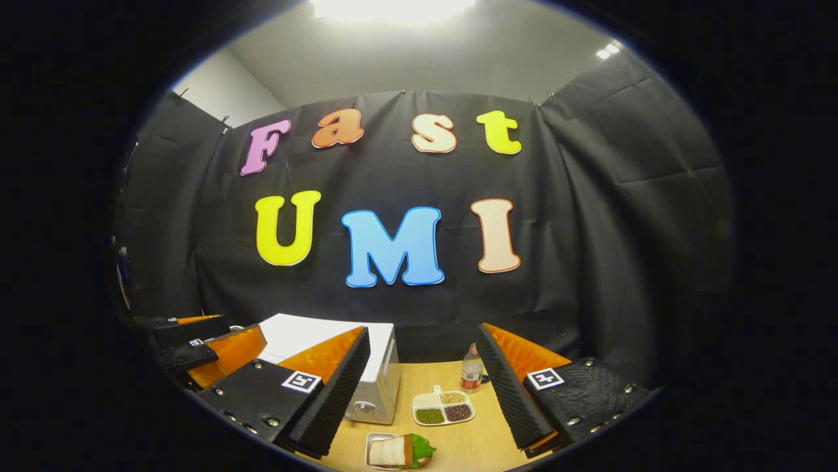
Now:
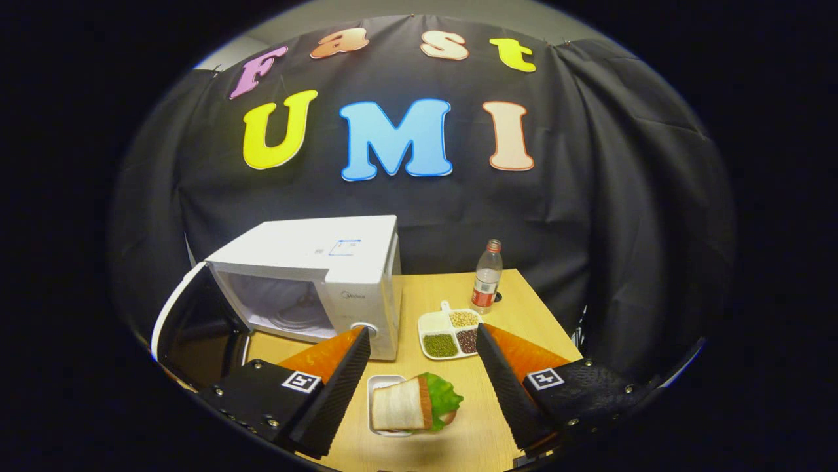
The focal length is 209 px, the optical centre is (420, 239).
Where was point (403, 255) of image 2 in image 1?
[400, 348]
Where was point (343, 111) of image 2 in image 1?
[344, 219]
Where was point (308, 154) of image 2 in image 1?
[316, 257]
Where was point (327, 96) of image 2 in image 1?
[330, 199]
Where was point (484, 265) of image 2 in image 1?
[469, 360]
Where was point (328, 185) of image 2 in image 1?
[335, 288]
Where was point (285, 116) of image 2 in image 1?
[293, 215]
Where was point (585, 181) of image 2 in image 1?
[572, 264]
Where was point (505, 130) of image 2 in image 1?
[492, 231]
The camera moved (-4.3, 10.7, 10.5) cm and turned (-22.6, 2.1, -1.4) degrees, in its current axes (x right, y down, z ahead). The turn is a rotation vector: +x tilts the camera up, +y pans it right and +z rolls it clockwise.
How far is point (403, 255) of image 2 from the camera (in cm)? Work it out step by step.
Same point in image 1: (400, 348)
Lens distortion: too large to triangulate
Depth by eye ≈ 69.4 cm
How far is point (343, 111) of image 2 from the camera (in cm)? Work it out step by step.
Same point in image 1: (344, 219)
Lens distortion: too large to triangulate
Depth by eye ≈ 51.7 cm
